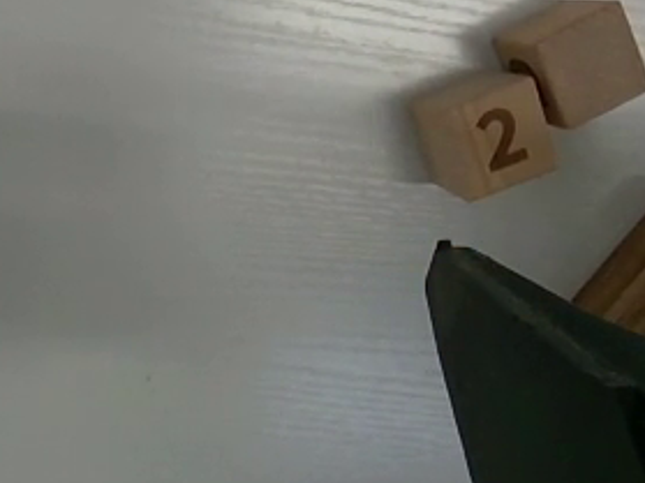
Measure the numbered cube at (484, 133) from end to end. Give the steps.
True size: about 3.8 cm
Endpoints: (423, 154), (542, 114)
Apparent size = sqrt((542 - 423)^2 + (154 - 114)^2) = 126 px
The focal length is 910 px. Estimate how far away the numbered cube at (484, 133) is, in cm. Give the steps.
Depth = focal length * true size / apparent size = 910 * 3.8 / 126 = 27.4 cm
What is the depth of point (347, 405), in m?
0.308
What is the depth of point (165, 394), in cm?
30.0
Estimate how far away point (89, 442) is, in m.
0.299
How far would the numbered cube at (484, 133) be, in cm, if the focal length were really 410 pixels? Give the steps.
Depth = focal length * true size / apparent size = 410 * 3.8 / 126 = 12.4 cm
